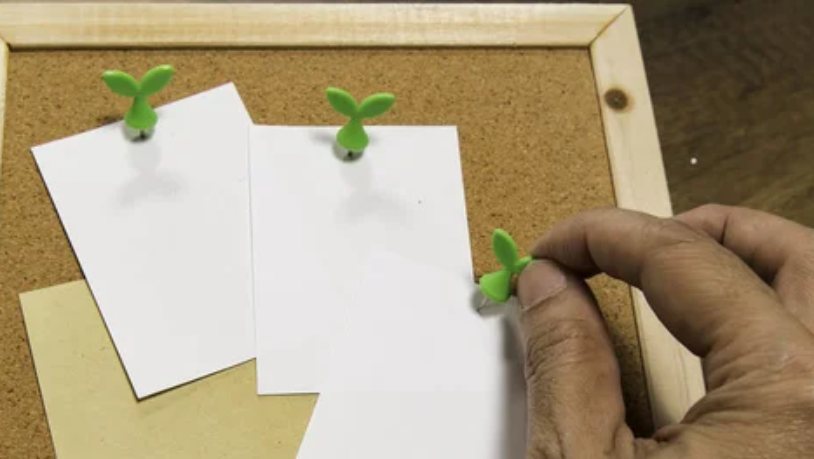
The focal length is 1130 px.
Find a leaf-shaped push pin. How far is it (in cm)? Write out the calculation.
Location: (140, 93)
Endpoints: (140, 135), (147, 72)
Span in the image = sqrt((147 - 140)**2 + (135 - 72)**2) = 63 px
Physical span ~ 1.9 cm
Depth = focal length * physical span / span in the image = 1130 * 1.9 / 63 = 34.1 cm
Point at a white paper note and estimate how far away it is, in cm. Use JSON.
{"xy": [419, 431], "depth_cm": 32.3}
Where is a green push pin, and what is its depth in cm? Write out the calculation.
Location: (504, 274)
Endpoints: (480, 308), (509, 236)
Span in the image = sqrt((509 - 480)**2 + (308 - 236)**2) = 78 px
Physical span ~ 2.3 cm
Depth = focal length * physical span / span in the image = 1130 * 2.3 / 78 = 33.3 cm
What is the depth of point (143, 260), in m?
0.333
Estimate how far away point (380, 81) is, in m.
0.366
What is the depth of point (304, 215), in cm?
34.4
